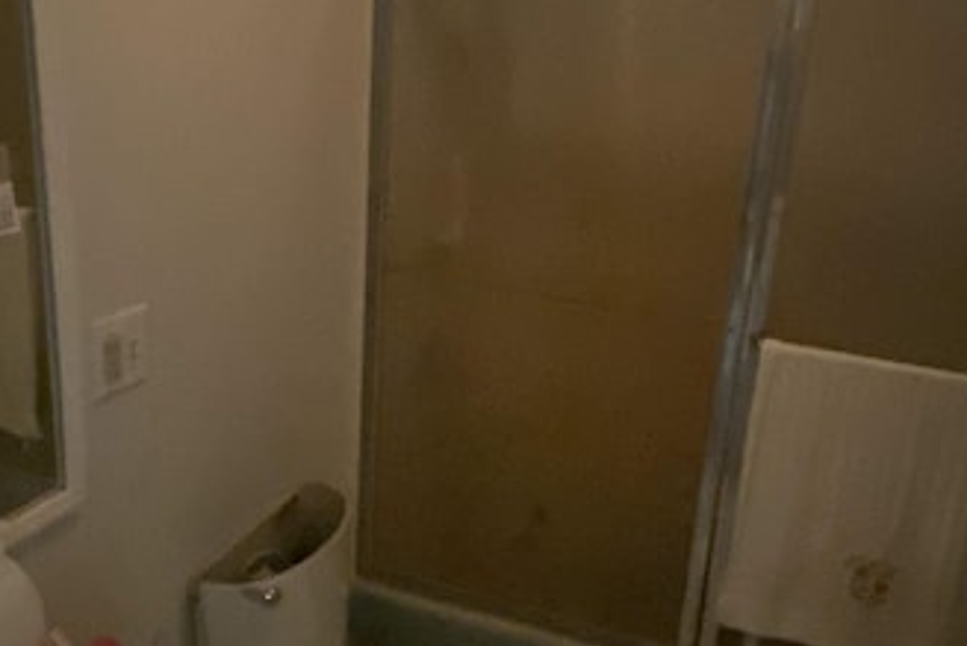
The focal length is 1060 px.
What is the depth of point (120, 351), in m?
1.438
